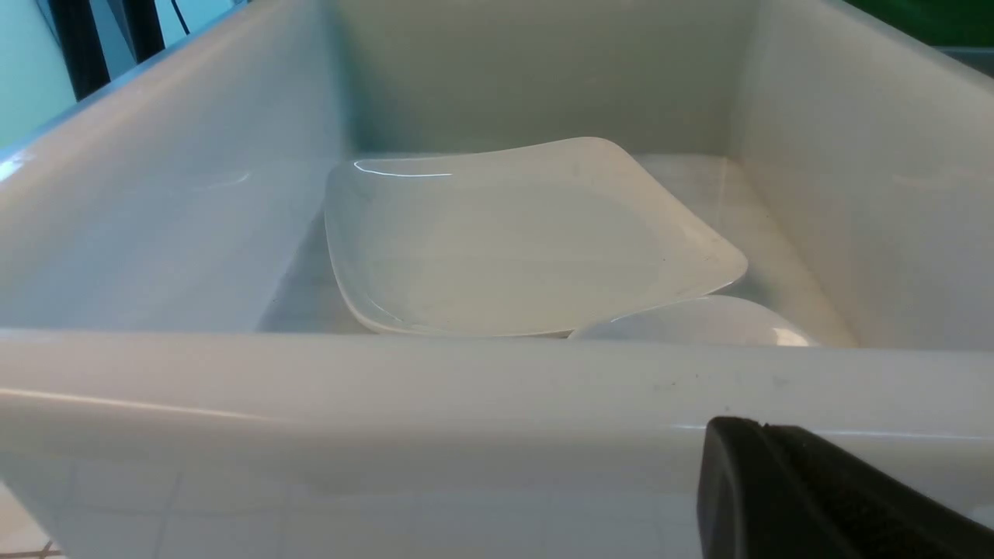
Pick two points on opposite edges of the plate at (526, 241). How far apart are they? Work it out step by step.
True span ≈ 24.7 cm
Edges: (332, 261), (704, 222)
Apparent span = √((704 − 332)² + (261 − 222)²) = 374 px
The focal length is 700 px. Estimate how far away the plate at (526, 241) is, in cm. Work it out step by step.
Distance from the camera = focal length × true span ÷ apparent span = 700 × 24.7 ÷ 374 = 46.2 cm
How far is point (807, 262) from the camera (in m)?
0.454
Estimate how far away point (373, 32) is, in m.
0.529
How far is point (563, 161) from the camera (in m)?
0.560
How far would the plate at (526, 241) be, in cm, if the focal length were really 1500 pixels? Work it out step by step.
Distance from the camera = focal length × true span ÷ apparent span = 1500 × 24.7 ÷ 374 = 99.1 cm
